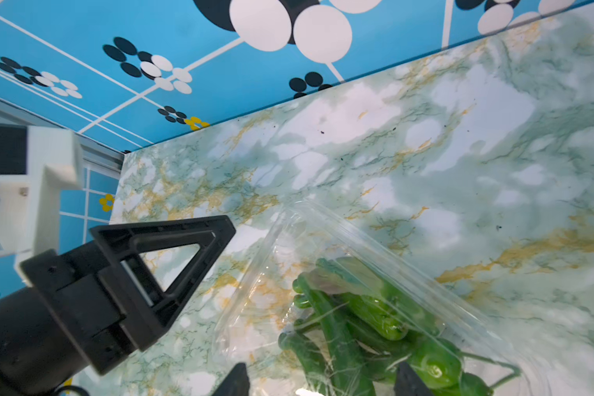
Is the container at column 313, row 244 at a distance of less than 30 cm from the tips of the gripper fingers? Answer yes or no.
Yes
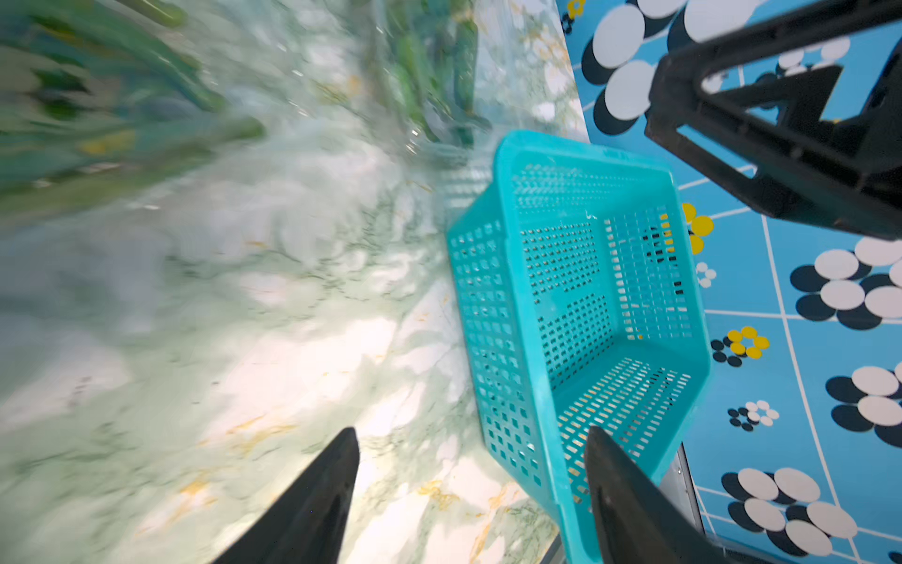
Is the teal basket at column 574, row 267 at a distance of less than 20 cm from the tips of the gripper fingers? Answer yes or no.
No
